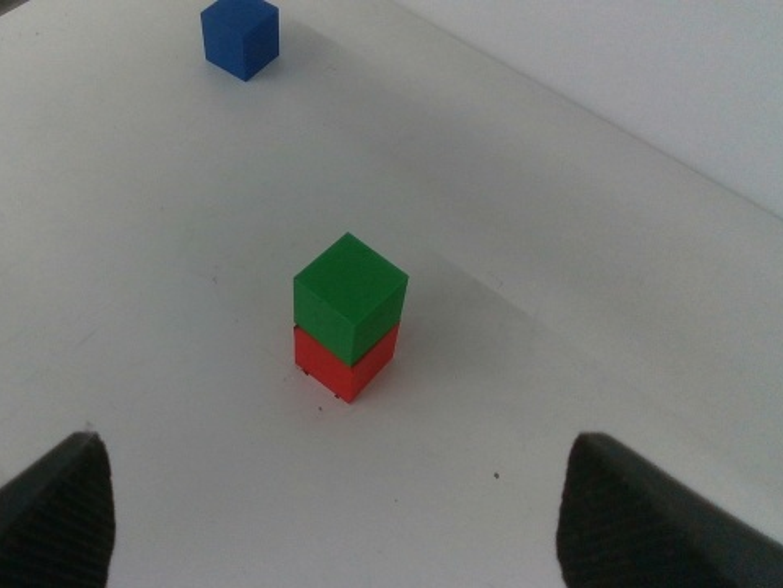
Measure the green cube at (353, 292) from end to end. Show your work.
Real span ≈ 6.6 cm
Opposite edges: (312, 334), (386, 260)
Span in pixels = √((386 - 312)² + (334 - 260)²) = 105 px
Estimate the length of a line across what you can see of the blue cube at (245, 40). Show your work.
Real span ≈ 6.6 cm
Opposite edges: (204, 40), (278, 40)
Span in pixels = 278 - 204 = 74 px
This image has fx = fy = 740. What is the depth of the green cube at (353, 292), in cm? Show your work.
Distance from the camera = focal length · real span / span in pixels = 740 · 6.6 / 105 = 46.5 cm
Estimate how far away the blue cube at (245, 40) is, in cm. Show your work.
Distance from the camera = focal length · real span / span in pixels = 740 · 6.6 / 74 = 66.0 cm
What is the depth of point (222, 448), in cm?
49.1
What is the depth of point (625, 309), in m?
0.548
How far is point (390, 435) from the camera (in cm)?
49.5
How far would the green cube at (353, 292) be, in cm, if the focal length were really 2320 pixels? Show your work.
Distance from the camera = focal length · real span / span in pixels = 2320 · 6.6 / 105 = 145.8 cm
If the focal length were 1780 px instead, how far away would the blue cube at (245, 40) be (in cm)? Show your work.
Distance from the camera = focal length · real span / span in pixels = 1780 · 6.6 / 74 = 158.8 cm
